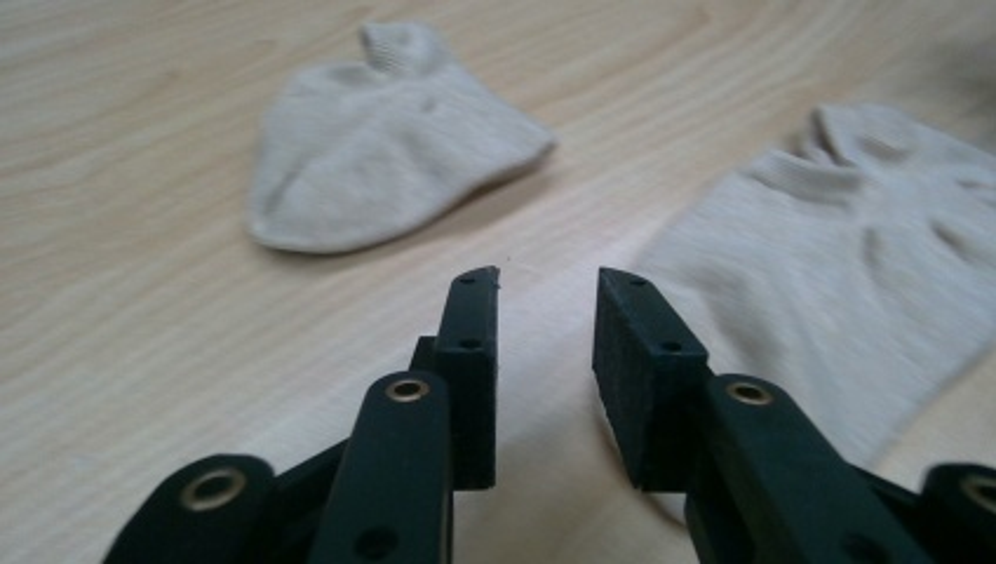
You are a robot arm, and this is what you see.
**I'm about to grab the sock located at 393,135. How wide is it? (in centimetres) Answer in JSON.**
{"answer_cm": 8.9}

